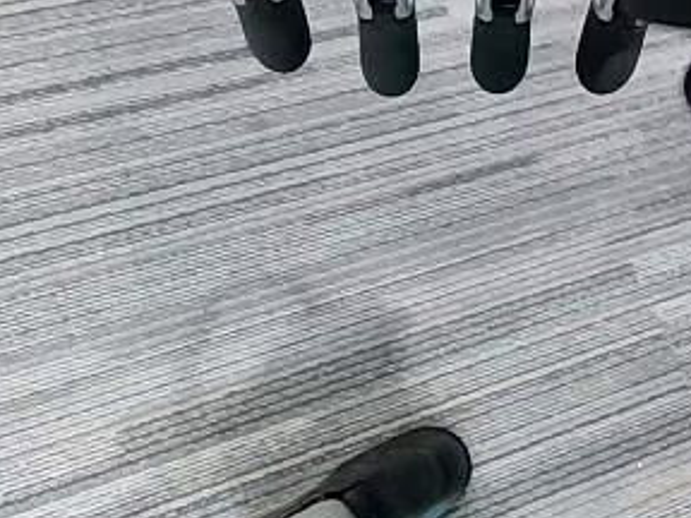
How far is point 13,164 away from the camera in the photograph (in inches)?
24.25

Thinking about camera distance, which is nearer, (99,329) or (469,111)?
(99,329)

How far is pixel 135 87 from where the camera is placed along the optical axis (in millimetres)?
640

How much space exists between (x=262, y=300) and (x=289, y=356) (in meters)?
0.048

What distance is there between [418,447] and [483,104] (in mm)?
307

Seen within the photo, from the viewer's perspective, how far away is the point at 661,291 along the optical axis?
0.624m

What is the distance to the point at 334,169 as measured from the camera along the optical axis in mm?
635

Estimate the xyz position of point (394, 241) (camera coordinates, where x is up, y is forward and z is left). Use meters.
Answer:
(0.015, 0.621, -0.042)

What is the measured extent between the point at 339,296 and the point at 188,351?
121mm

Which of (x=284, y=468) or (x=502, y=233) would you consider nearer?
(x=284, y=468)

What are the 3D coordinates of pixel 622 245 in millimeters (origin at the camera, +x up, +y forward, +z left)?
(11, 634, -243)

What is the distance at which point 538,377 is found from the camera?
59.7cm

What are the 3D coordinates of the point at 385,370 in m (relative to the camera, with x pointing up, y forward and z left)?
(-0.088, 0.592, -0.032)

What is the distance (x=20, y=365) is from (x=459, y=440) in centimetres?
32.6

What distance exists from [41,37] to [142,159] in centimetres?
13.5

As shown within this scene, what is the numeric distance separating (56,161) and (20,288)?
103 mm

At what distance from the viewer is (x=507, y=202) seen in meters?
0.638

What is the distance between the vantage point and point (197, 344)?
0.589m

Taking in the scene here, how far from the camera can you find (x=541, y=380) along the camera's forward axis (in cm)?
59.7

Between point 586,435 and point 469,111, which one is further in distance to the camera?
point 469,111

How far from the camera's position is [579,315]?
0.613 metres
